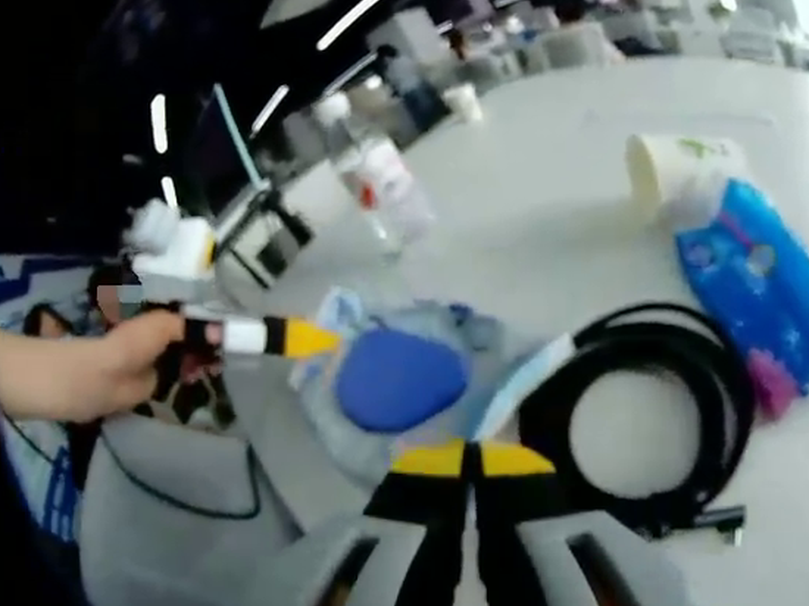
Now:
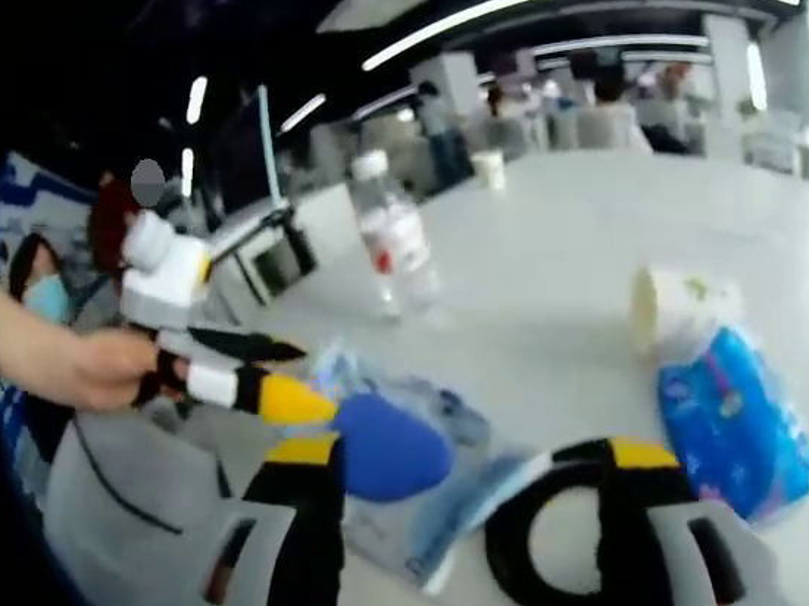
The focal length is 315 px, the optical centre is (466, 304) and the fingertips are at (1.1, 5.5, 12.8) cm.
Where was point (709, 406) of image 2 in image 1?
[738, 266]
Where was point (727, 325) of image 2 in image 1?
[734, 177]
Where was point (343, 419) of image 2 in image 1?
[355, 359]
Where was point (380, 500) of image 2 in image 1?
[400, 429]
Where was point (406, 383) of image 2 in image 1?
[413, 308]
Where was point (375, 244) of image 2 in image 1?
[355, 183]
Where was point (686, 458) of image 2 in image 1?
[725, 325]
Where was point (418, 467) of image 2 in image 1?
[435, 384]
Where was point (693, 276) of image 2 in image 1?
[687, 138]
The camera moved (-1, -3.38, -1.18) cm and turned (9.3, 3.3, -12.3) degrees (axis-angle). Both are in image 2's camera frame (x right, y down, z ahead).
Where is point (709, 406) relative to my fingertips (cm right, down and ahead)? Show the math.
In image 1: (738, 266)
Lens distortion: too large to triangulate
Estimated depth ≈ 15.0 cm
Right of the camera ≈ 15.7 cm
Down from the camera ≈ 6.6 cm
Offset = (right, down, depth) - fingertips = (15.7, 6.6, 15.0) - (1.1, 5.5, 12.8) = (14.6, 1.1, 2.2) cm
Would closing now pinch that exact spot? no
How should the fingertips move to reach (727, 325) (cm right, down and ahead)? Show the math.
In image 1: (734, 177)
Lens distortion: too large to triangulate
Estimated depth ≈ 16.4 cm
Right of the camera ≈ 18.3 cm
Down from the camera ≈ 1.5 cm
Offset = (right, down, depth) - fingertips = (18.3, 1.5, 16.4) - (1.1, 5.5, 12.8) = (17.2, -4.0, 3.6) cm
Would closing now pinch that exact spot? no
